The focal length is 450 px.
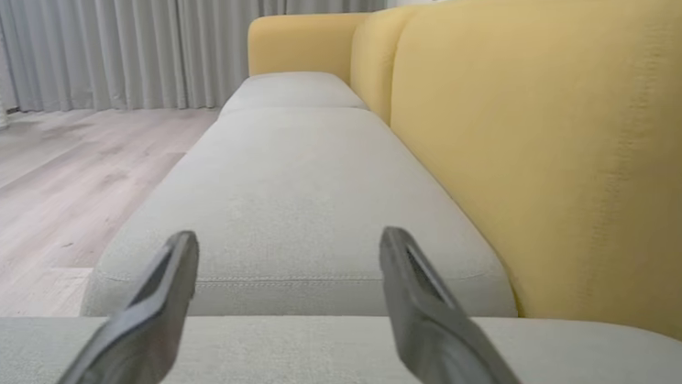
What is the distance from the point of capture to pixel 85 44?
3.362 metres

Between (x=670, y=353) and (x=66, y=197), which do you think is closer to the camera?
(x=670, y=353)

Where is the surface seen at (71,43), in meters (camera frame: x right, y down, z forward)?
(-2.124, -1.179, 3.351)

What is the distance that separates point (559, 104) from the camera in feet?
1.792

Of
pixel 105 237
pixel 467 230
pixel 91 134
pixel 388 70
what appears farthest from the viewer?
pixel 91 134

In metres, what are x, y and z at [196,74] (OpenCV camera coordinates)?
(-1.148, -0.935, 3.511)

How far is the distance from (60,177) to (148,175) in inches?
16.40

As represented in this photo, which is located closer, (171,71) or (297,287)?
(297,287)

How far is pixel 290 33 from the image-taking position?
2.621 metres

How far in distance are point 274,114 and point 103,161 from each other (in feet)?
4.216

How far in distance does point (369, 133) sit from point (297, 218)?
0.552 m

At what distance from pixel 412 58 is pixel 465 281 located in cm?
83.2

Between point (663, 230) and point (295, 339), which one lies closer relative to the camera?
point (295, 339)

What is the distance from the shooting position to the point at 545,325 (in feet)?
1.447

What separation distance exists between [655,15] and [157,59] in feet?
11.725

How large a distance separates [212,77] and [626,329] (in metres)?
3.497

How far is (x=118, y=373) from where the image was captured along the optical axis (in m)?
0.067

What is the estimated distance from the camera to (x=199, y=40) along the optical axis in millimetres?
3430

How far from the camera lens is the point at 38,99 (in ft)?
11.387

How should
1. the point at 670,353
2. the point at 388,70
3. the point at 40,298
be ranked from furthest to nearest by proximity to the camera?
1. the point at 388,70
2. the point at 40,298
3. the point at 670,353

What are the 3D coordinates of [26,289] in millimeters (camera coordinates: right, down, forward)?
(-813, 251, 1065)

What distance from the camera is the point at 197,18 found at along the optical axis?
3381 millimetres

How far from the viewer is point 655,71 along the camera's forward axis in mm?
453
